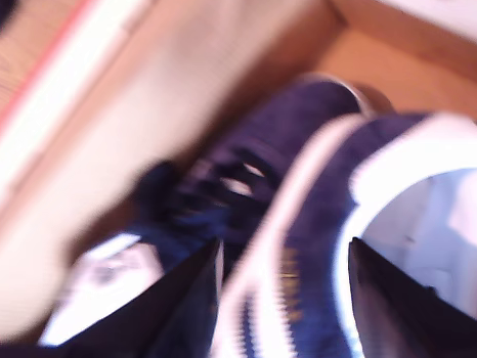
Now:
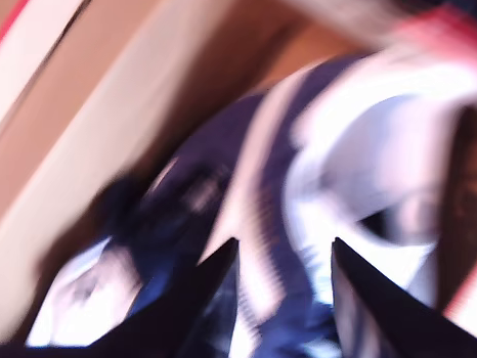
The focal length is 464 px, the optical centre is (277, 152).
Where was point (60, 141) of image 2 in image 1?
[102, 111]
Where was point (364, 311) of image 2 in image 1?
on the gripper
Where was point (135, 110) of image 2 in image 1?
[183, 87]
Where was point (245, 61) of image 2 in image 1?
[306, 47]
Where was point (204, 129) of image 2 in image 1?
[256, 115]
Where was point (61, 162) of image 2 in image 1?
[102, 134]
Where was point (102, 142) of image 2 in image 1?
[147, 118]
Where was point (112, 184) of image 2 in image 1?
[154, 167]
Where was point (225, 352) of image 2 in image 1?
on the gripper
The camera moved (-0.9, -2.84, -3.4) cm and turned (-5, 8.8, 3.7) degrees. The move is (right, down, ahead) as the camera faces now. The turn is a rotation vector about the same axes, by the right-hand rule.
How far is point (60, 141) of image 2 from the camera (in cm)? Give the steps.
Match in image 1: (102, 111)
Lens distortion: small
Without the rotation = (102, 111) rotated by (5, -8.8, -3.7) degrees = (8, 80)
Disparity in y = 80 - 141 = -61 px
Pixels from centre = 80 - 152 = -72 px
Depth = (focal length * move down - pixels from centre * move ahead) / disparity = (464 * (-2.84) - (-72) * (-3.4)) / (-61) = (-1317.76 - 244.8) / (-61) = -1562.56 / (-61) = 25.6 cm
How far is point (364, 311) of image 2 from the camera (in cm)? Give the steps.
Match in image 1: it moves with the camera, so can't triangulate
Estimated depth ≈ 9.6 cm
